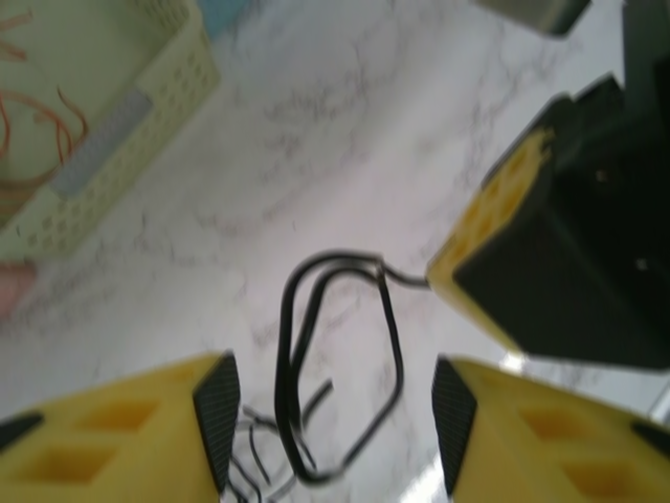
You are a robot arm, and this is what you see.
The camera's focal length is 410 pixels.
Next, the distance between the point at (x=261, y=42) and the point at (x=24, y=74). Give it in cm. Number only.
19.7
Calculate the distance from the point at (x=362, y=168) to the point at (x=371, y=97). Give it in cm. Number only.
5.9
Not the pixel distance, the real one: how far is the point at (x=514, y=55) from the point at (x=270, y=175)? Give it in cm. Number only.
22.3
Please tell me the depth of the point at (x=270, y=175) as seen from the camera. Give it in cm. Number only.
32.5
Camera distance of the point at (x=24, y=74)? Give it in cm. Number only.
33.4
